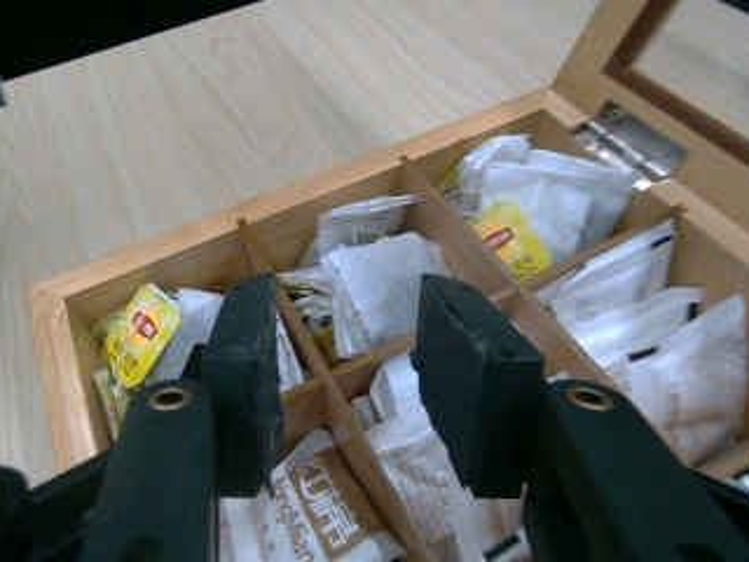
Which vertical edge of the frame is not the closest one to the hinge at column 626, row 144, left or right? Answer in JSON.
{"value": "left"}
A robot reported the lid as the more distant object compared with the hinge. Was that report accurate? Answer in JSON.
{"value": "yes"}
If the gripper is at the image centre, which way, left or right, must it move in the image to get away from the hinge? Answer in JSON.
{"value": "left"}
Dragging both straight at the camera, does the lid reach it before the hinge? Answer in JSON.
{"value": "no"}
